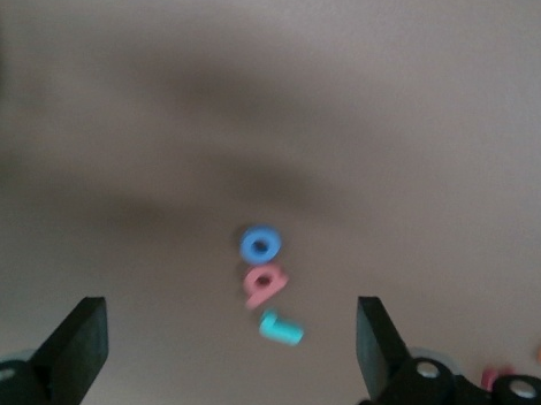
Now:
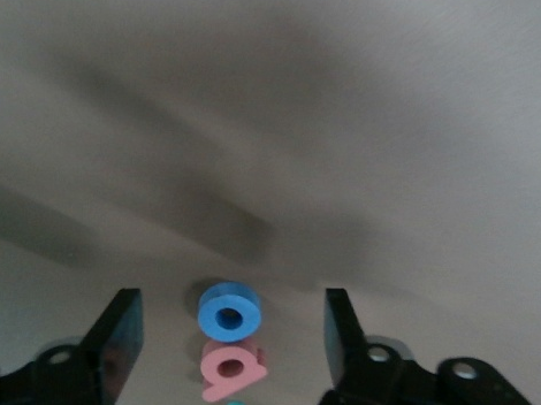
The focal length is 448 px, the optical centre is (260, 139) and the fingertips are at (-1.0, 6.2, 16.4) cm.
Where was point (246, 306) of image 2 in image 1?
[271, 238]
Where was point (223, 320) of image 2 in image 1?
[255, 249]
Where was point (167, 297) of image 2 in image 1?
[220, 238]
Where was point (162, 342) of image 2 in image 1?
[218, 269]
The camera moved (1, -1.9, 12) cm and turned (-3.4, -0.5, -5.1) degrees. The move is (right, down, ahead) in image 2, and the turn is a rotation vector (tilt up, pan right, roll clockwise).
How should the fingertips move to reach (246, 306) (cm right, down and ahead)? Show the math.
Same point in image 1: (271, 238)
Lens distortion: small
With the camera's turn undone = (271, 238) rotated by (3.4, 0.5, 5.1) degrees = (267, 211)
Parallax in y = 211 - 306 = -95 px
Pixels from centre = 211 - 139 = 72 px
Depth = (focal length × move down - pixels from centre × move ahead) / parallax = (448 × (-1.9) - 72 × 12) / (-95) = (-851.2 - 864) / (-95) = -1715.2 / (-95) = 18.1 cm
Right of the camera = (x - centre x) × depth / focal length = (246 - 260) × 18.1 / 448 = -0.6 cm
Down from the camera = (y - centre y) × depth / focal length = (306 - 139) × 18.1 / 448 = 6.7 cm
From the fingertips = (right, down, depth) - fingertips = (-0.6, 6.7, 18.1) - (-1.0, 6.2, 16.4) = (0.4, 0.5, 1.7) cm
Between the fingers? no
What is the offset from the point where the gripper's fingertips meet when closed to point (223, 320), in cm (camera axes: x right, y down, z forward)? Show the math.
Same point in image 1: (255, 249)
Lens distortion: small
With the camera's turn undone = (255, 249) rotated by (3.4, 0.5, 5.1) degrees = (250, 221)
Parallax in y = 221 - 320 = -99 px
Pixels from centre = 221 - 139 = 82 px
Depth = (focal length × move down - pixels from centre × move ahead) / parallax = (448 × (-1.9) - 82 × 12) / (-99) = (-851.2 - 984) / (-99) = -1835.2 / (-99) = 18.5 cm
Right of the camera = (x - centre x) × depth / focal length = (223 - 260) × 18.5 / 448 = -1.5 cm
Down from the camera = (y - centre y) × depth / focal length = (320 - 139) × 18.5 / 448 = 7.5 cm
From the fingertips = (right, down, depth) - fingertips = (-1.5, 7.5, 18.5) - (-1.0, 6.2, 16.4) = (-0.5, 1.3, 2.1) cm
Between the fingers? no
